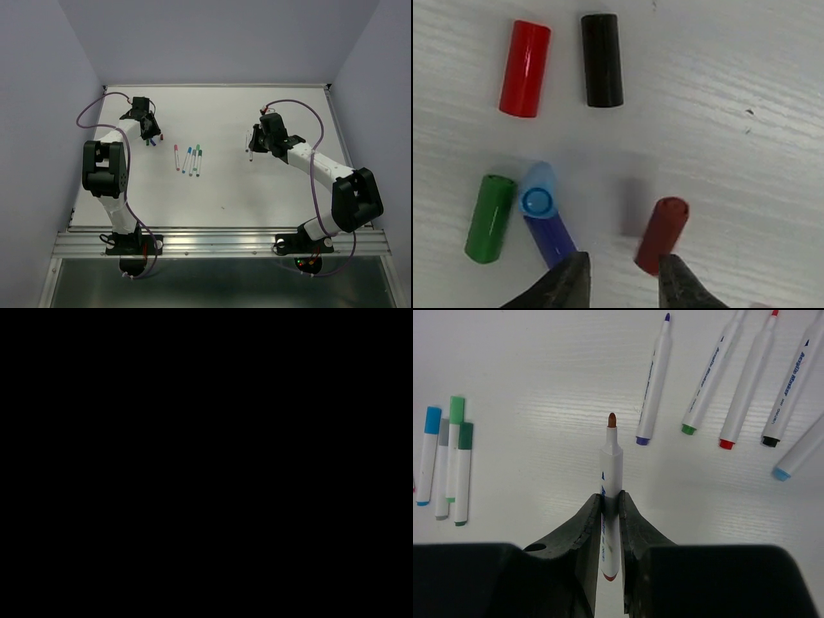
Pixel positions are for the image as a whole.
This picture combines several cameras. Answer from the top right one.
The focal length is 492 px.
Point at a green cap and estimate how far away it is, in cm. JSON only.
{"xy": [491, 219], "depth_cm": 17.1}
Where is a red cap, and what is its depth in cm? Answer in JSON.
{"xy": [525, 68], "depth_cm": 15.9}
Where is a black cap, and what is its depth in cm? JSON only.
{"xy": [600, 58], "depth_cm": 16.3}
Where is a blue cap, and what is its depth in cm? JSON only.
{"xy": [546, 223], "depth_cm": 17.8}
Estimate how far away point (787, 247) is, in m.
0.21
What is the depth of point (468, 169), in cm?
17.1
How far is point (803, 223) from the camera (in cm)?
20.6
